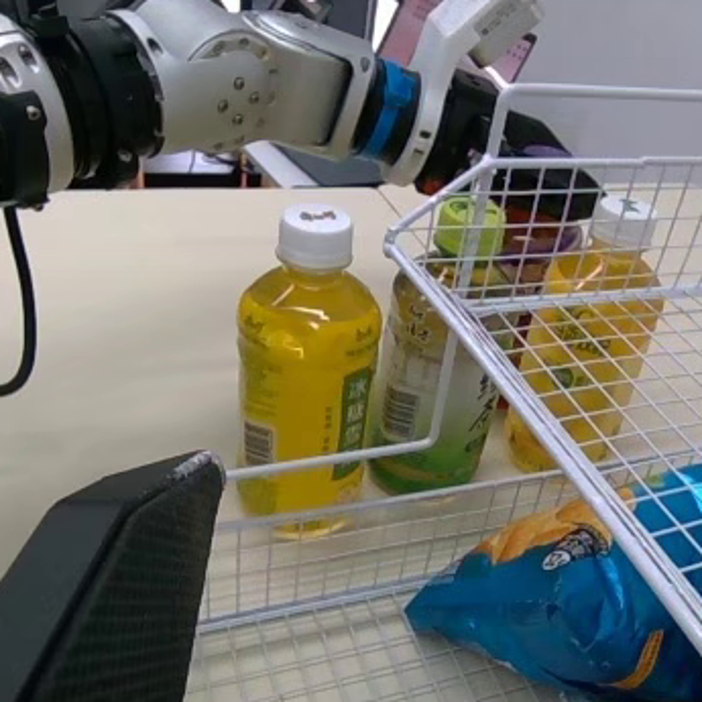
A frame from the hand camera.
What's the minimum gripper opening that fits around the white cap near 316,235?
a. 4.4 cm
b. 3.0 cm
b. 3.0 cm
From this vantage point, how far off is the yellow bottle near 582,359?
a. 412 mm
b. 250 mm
a. 412 mm
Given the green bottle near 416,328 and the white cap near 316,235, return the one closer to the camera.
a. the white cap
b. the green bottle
a. the white cap
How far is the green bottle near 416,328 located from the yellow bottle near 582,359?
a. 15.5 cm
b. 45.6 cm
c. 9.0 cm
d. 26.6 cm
c. 9.0 cm
